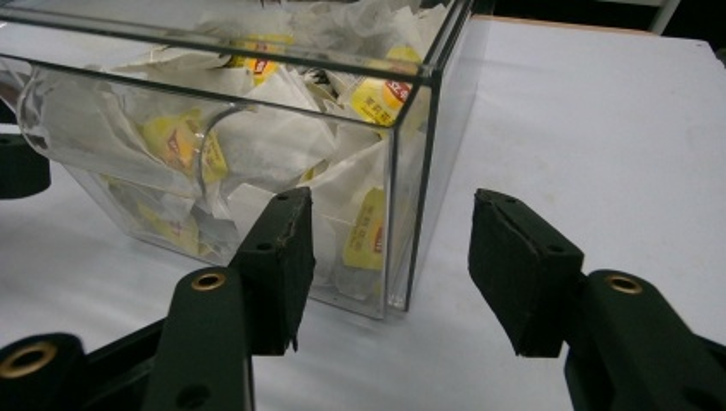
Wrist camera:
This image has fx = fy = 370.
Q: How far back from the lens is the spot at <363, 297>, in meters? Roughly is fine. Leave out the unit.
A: 0.15
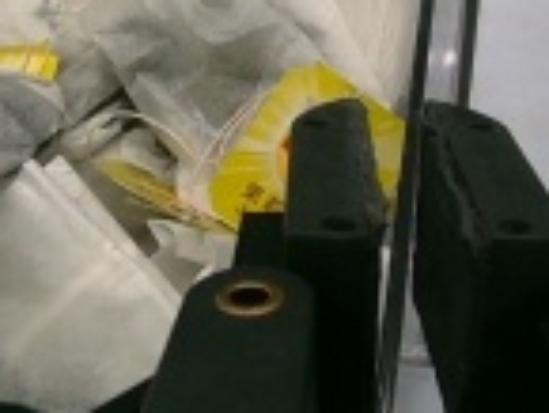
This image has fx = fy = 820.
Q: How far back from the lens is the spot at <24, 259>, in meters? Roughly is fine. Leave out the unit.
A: 0.15
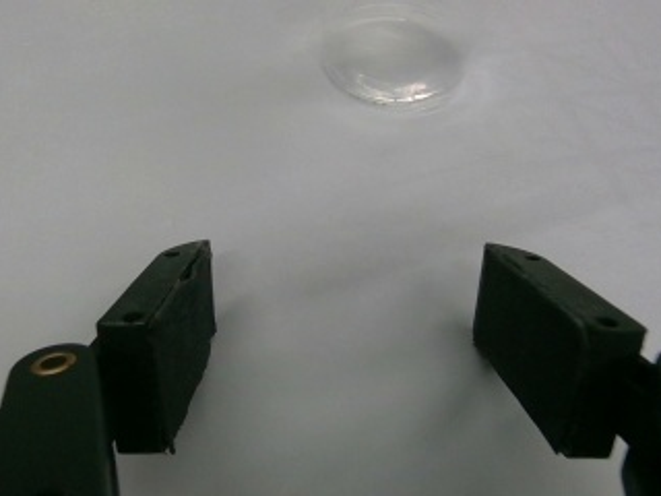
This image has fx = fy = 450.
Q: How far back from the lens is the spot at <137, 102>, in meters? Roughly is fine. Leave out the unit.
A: 0.21
